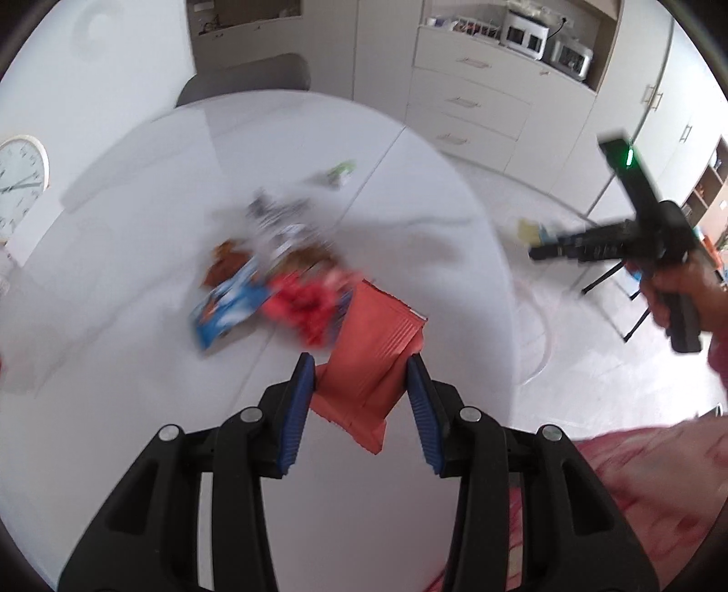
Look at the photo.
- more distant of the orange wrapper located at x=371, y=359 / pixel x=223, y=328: Pixel x=223, y=328.
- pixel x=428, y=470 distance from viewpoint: 19.3 centimetres.
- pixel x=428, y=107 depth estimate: 150.0 centimetres.
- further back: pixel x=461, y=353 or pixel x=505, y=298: Pixel x=505, y=298.
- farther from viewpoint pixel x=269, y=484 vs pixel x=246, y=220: Pixel x=246, y=220.
